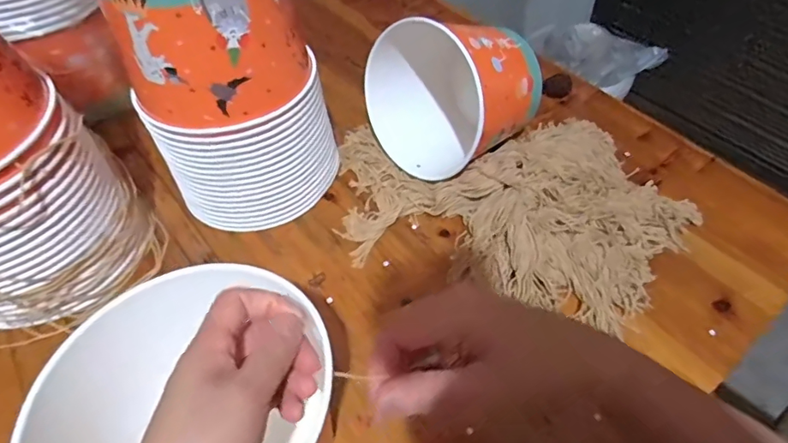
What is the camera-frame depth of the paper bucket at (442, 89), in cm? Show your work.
Edge pixels: (363, 94), (542, 94)
Physical size across the line of sight ~ 19.8 cm
Apparent size = 542 - 363 = 179 px
Focal length ~ 490 px
Depth = focal length * physical size / apparent size = 490 * 19.8 / 179 = 54.2 cm
